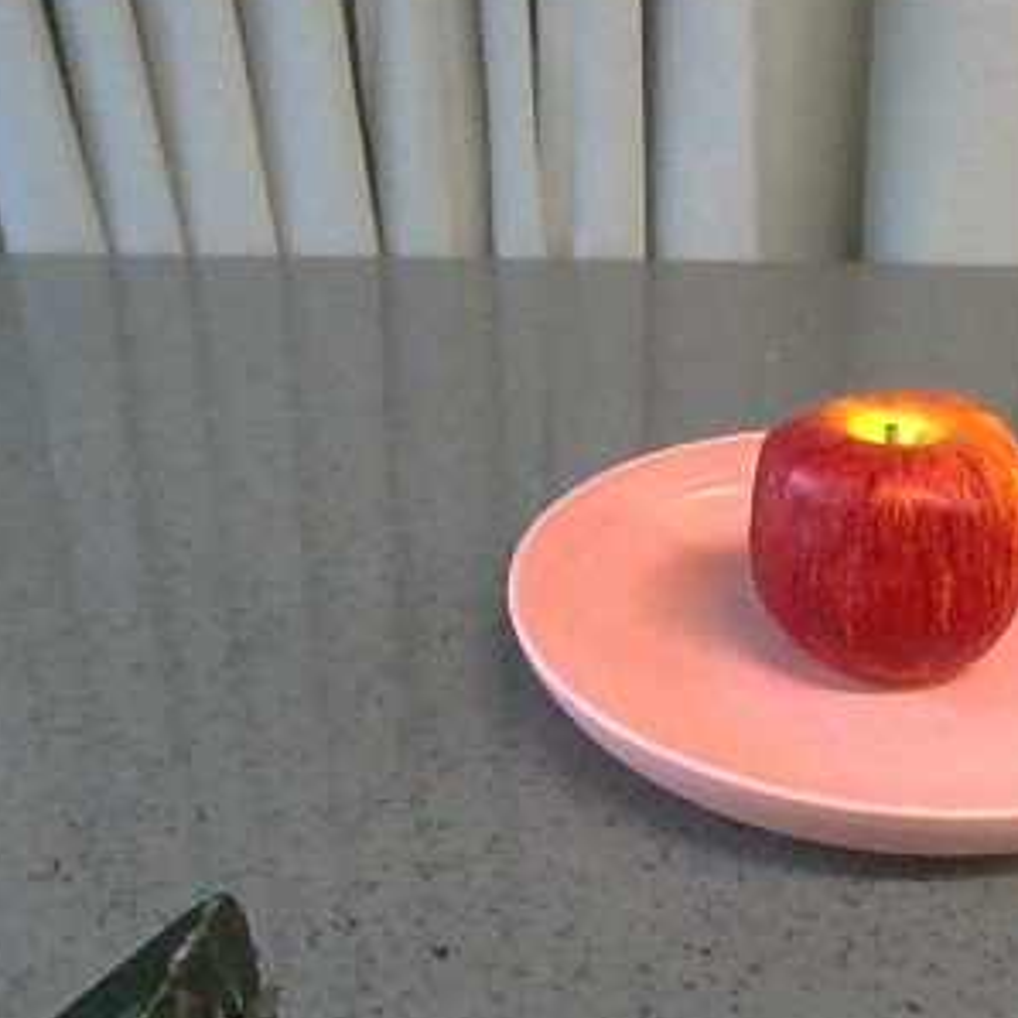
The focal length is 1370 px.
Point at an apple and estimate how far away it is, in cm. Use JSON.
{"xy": [893, 497], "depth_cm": 30.8}
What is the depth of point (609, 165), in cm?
69.4
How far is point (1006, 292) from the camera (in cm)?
68.2
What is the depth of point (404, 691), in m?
0.347
